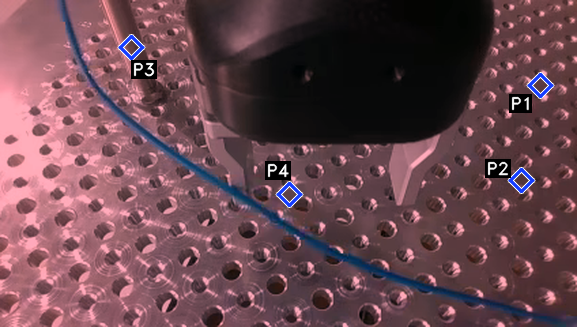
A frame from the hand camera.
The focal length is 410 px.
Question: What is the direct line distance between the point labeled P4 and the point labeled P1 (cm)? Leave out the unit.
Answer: 16.6

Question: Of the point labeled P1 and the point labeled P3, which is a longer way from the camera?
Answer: point labeled P1

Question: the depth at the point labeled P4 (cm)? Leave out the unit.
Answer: 19.9

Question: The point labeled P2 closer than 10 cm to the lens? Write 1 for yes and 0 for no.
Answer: 0

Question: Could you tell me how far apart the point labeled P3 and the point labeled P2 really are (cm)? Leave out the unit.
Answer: 20.2

